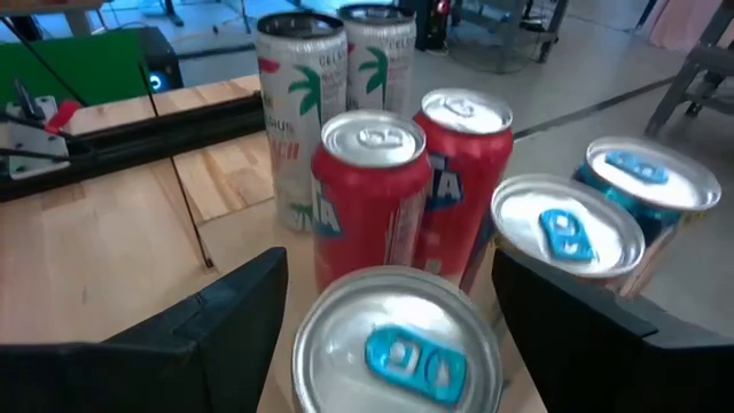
To give the silver can near (302, 38) more sideways clearance from the glossy metal can near (663, 187), which way should the silver can near (302, 38) be slid in the image, right or left? left
To move the view from the glossy metal can near (663, 187) over to the silver can near (302, 38), should the camera pan right or left? left
If you scatter-plot the objects' pixel coordinates on matplotlib's default y-up axes without inverting them, which of the silver can near (302, 38) or the glossy metal can near (663, 187) is plotted higher? the glossy metal can
With a dark bar growing down from the image's top, would the red can near (371, 166) stay uncovered longer than the silver can near (302, 38)? yes
